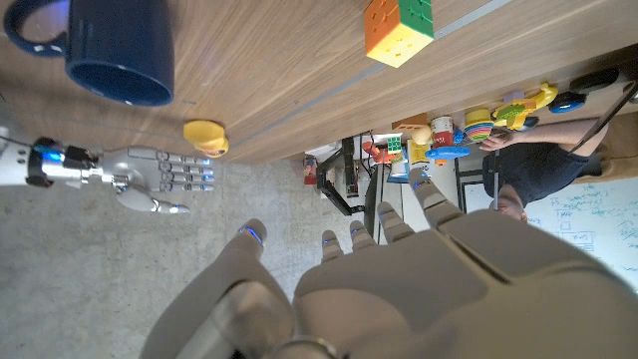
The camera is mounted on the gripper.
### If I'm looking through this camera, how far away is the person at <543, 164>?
1021 millimetres

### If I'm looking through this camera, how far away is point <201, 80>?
407 millimetres

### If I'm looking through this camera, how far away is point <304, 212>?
1363 millimetres

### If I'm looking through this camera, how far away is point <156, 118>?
555 millimetres

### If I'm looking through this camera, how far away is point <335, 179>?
1460 millimetres

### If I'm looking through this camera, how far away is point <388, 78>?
425 millimetres

